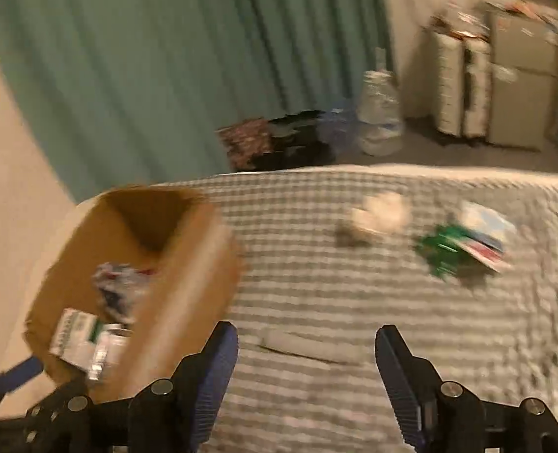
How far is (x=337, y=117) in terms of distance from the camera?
1.534 m

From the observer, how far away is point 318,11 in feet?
4.993

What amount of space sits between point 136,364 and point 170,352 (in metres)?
0.046

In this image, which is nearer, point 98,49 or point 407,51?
point 98,49

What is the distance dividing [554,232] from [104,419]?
48.8 centimetres

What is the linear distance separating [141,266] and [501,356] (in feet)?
1.797

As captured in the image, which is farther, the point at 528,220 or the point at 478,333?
the point at 528,220

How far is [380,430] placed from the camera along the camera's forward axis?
236mm

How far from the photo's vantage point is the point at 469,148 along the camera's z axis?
139.0cm

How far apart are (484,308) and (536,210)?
0.178 metres

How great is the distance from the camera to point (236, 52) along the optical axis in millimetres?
1651

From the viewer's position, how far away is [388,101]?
4.342 feet

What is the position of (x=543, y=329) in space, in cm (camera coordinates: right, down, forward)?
(30.5, 11.4, 23.6)

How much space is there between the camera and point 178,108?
3.871 ft

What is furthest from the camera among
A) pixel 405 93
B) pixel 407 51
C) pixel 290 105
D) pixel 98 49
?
pixel 290 105

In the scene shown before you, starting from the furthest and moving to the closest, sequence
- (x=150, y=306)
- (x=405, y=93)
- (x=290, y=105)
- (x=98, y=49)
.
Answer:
(x=290, y=105) → (x=405, y=93) → (x=98, y=49) → (x=150, y=306)

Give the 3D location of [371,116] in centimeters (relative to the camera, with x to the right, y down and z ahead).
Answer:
(44.4, -55.4, 138.7)

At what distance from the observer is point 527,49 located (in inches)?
35.70

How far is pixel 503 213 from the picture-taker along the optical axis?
0.340 m

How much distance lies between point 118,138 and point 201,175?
1.606 feet

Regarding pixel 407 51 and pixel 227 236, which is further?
pixel 407 51

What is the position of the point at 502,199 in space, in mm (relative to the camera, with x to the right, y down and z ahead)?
(318, -45, 348)

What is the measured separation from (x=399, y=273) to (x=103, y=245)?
1.433 feet
